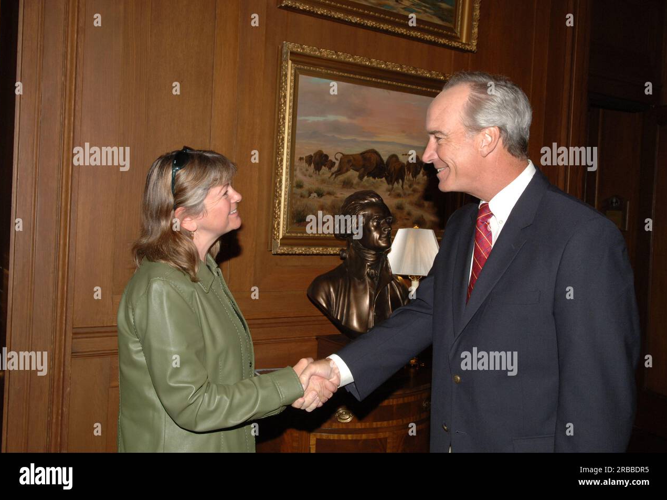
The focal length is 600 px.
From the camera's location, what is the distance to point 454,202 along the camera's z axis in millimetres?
4967

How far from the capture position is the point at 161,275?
219 centimetres

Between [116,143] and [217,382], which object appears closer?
[217,382]

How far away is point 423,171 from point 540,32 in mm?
1967

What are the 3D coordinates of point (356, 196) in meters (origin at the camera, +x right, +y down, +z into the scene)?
(0.15, -0.36, 4.03)

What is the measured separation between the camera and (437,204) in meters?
4.89

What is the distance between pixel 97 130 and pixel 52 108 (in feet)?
0.86

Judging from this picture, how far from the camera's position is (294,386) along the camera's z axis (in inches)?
93.7

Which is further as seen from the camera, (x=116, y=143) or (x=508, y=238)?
(x=116, y=143)

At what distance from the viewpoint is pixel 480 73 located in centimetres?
250

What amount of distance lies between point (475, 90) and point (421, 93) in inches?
92.7

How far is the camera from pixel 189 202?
7.72ft

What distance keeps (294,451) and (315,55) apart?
257 centimetres

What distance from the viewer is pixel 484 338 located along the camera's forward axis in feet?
7.16

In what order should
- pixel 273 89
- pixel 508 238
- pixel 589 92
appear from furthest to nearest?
pixel 589 92
pixel 273 89
pixel 508 238

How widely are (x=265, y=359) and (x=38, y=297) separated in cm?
151

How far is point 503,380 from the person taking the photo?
6.99ft

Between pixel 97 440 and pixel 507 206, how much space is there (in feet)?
8.59

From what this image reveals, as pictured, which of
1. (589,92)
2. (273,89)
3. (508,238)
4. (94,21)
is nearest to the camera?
(508,238)

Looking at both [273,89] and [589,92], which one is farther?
[589,92]

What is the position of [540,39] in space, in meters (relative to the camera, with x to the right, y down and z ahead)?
(1.90, -1.93, 5.53)

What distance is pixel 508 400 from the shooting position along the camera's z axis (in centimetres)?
215
